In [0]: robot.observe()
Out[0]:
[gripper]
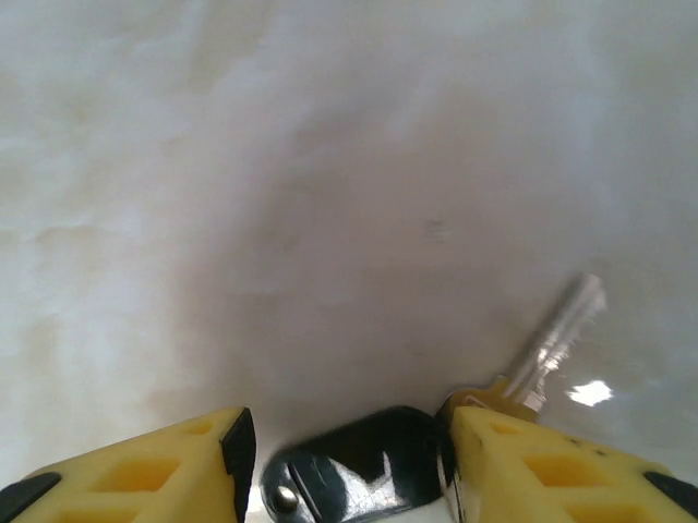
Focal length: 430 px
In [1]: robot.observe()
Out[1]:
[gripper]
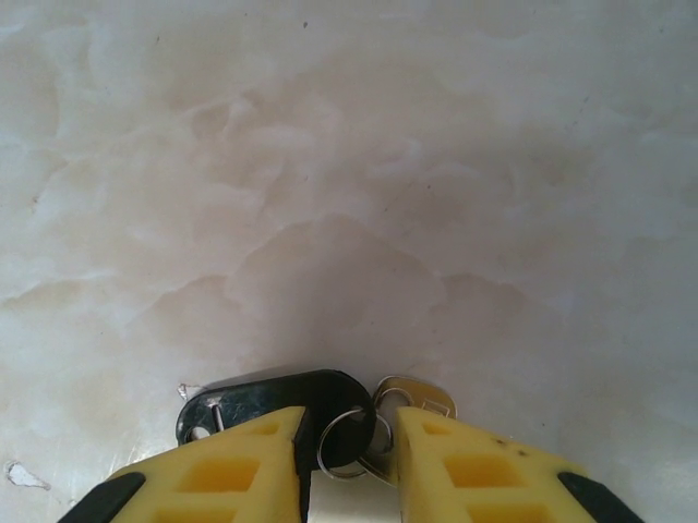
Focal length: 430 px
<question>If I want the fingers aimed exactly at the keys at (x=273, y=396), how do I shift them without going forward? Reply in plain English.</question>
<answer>Just 1.8 centimetres left and 0.2 centimetres up.</answer>
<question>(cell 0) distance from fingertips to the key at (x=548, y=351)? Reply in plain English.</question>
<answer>The fingertips are 4.5 centimetres from the key at (x=548, y=351).</answer>
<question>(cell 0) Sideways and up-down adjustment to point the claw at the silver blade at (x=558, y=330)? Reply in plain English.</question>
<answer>It needs 4.3 centimetres right and 2.1 centimetres up.</answer>
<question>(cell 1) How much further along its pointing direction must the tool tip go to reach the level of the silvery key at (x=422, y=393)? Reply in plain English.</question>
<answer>I'd say 0.8 centimetres.</answer>
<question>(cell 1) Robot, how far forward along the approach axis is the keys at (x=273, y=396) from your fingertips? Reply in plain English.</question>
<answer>Approximately 0.8 centimetres.</answer>
